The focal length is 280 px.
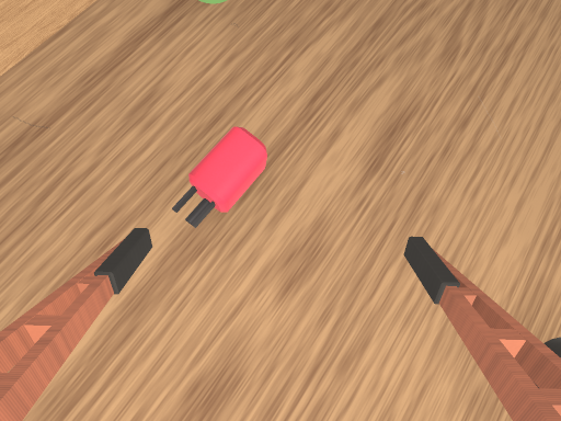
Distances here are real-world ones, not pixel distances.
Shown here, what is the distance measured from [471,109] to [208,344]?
239 millimetres

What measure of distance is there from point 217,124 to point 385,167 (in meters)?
0.114

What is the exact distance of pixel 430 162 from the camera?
7.46 inches

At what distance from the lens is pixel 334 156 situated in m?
0.182

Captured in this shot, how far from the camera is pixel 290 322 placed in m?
0.157

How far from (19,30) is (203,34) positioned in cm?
109.2

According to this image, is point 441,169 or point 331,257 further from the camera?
point 441,169

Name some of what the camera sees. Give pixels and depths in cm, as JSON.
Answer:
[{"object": "plug", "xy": [225, 173], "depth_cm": 13.6}]

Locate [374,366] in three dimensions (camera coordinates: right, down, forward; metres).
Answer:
(0.053, 0.089, 0.157)

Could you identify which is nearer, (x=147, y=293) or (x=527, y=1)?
(x=147, y=293)

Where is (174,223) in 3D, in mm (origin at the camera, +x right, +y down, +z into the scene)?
(-62, 7, 161)

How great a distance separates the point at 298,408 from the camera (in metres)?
0.148

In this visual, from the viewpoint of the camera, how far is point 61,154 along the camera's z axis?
161 mm

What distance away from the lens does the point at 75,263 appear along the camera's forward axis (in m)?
0.150

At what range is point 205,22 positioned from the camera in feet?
0.629

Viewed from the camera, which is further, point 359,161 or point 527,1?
point 527,1

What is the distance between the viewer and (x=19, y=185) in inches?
6.09

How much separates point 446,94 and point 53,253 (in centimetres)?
27.4
